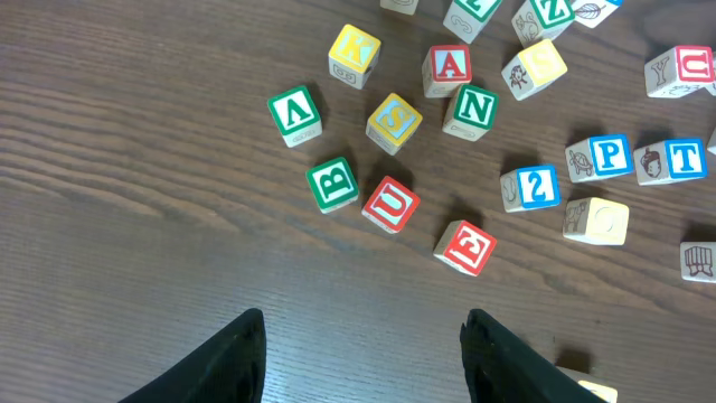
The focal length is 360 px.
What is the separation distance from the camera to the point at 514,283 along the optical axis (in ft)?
0.931

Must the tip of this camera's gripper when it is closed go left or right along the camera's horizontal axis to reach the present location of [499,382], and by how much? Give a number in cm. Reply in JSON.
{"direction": "right", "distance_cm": 2.9}

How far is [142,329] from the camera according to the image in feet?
0.869

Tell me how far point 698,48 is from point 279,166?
34.1 cm

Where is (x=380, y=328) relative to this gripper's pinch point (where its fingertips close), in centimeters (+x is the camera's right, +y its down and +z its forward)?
(1.6, 6.2, 17.9)

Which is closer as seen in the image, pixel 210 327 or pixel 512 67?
pixel 210 327

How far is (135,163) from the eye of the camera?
279 mm

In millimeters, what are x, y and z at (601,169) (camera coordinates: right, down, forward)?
(178, -24, 267)

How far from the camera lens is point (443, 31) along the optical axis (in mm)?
306

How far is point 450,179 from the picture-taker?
29.1 cm

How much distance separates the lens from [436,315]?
27.8cm

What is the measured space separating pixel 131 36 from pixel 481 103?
282 mm

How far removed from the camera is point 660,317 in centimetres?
28.7

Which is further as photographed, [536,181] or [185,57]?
[185,57]

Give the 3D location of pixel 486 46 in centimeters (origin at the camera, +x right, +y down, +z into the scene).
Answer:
(10.6, -13.2, 30.6)

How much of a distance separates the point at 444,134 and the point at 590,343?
0.199m

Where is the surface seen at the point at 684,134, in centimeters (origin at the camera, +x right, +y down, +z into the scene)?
(27.6, -5.7, 30.7)

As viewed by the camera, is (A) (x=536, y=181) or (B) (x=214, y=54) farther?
(B) (x=214, y=54)

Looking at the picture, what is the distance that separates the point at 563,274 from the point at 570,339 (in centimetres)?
5.0

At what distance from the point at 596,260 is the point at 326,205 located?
221 millimetres

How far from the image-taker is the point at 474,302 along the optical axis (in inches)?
11.04

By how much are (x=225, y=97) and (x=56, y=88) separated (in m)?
0.131

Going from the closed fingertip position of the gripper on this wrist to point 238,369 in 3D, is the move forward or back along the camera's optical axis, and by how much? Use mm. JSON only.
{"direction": "back", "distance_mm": 19}

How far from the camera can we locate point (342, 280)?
277 mm

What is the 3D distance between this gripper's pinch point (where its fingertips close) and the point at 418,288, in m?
0.192
